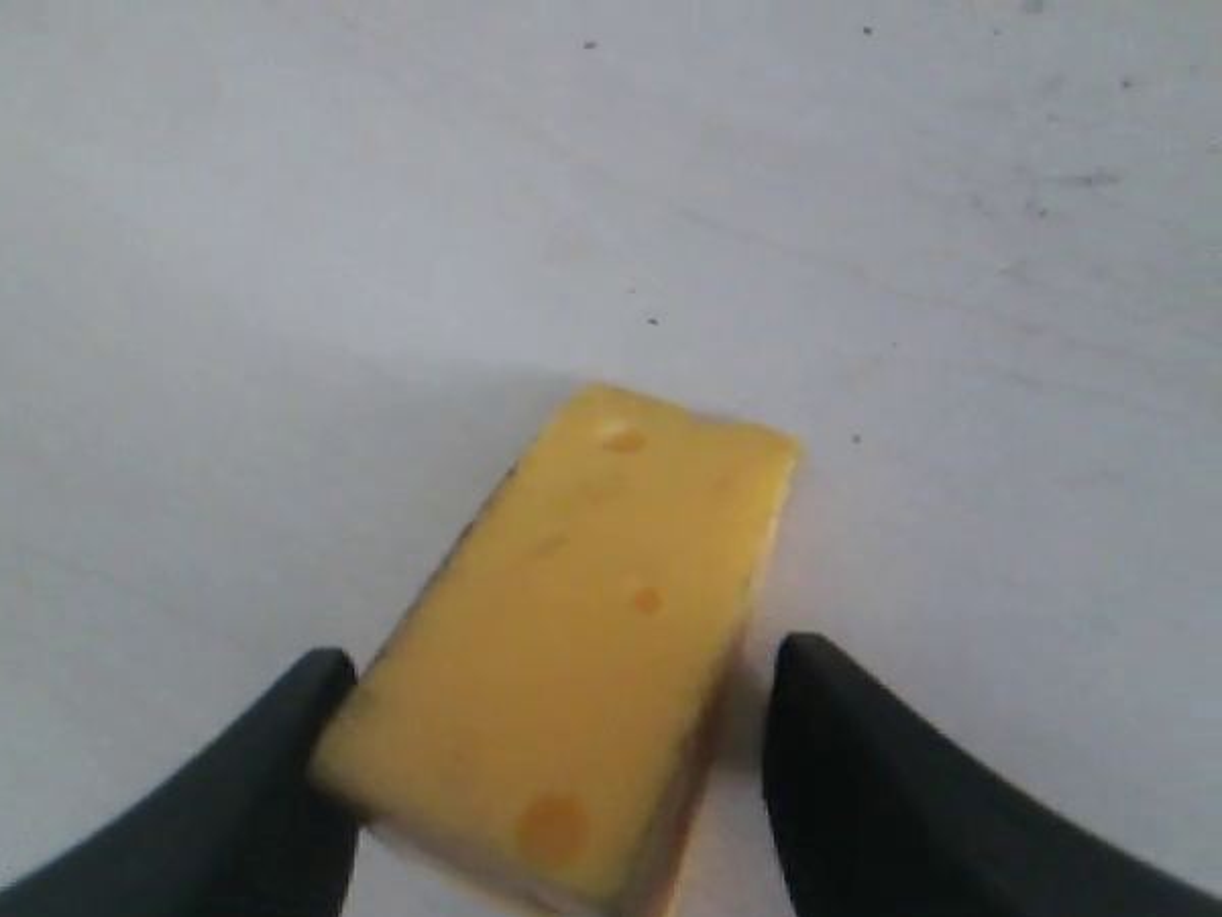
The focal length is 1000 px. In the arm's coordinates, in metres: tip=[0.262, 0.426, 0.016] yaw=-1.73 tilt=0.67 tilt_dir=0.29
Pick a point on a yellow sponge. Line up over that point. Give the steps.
Yellow sponge: pixel (573, 655)
Going straight down, the gripper lands at: (561, 715)
Offset right in the picture ≈ 0.007 m
Offset up in the picture ≈ 0.006 m
Picture right, in the arm's axes = (cos(yaw), sin(yaw)) = (cos(-1.73), sin(-1.73)) = (-0.159, -0.987)
Picture up, in the arm's axes = (-sin(yaw), cos(yaw)) = (0.987, -0.159)
Move = offset right × picture right + offset up × picture up = 0.007 × (-0.159, -0.987) + 0.006 × (0.987, -0.159) = (0.005, -0.008) m
Goal = tip + move = (0.262, 0.426) + (0.005, -0.008) = (0.267, 0.418) m
Distance to move = √(0.005² + (-0.008)²) = 0.009 m
Lined up already (within 0.02 m)? 0.009 < 0.02, so yes
